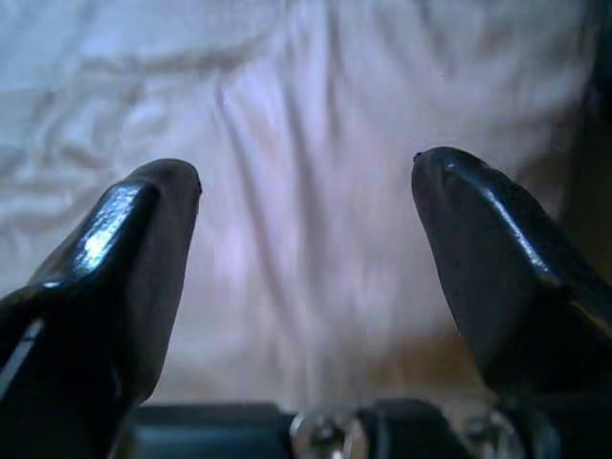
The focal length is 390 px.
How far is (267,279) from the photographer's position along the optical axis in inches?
9.66

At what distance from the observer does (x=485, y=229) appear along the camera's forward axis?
68 millimetres

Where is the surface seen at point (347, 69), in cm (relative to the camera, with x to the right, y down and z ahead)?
(4.6, -15.8, 38.4)

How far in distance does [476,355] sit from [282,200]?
0.738 ft

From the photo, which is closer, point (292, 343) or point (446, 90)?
point (292, 343)

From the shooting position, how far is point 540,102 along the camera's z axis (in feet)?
1.032

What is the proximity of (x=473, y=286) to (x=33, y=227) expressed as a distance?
0.524m

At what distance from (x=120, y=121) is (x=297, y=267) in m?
0.452

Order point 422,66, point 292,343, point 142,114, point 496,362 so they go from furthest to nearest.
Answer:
point 142,114, point 422,66, point 292,343, point 496,362

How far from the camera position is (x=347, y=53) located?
0.400 m

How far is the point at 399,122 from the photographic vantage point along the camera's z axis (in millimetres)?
322

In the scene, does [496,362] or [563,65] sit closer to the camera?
[496,362]

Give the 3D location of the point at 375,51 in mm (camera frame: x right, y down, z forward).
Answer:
(76, -181, 393)

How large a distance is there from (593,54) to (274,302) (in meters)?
0.363

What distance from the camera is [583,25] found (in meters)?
0.363

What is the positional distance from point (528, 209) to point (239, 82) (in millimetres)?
389

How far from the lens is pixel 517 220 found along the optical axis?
0.063m

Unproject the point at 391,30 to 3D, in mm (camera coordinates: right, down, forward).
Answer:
(97, -211, 408)

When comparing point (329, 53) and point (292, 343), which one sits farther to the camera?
point (329, 53)

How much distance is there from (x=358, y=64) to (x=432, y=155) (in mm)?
331

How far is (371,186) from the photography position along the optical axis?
0.937ft

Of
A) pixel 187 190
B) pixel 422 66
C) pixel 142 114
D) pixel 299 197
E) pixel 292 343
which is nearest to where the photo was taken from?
pixel 187 190

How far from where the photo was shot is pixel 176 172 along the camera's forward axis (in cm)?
8.4
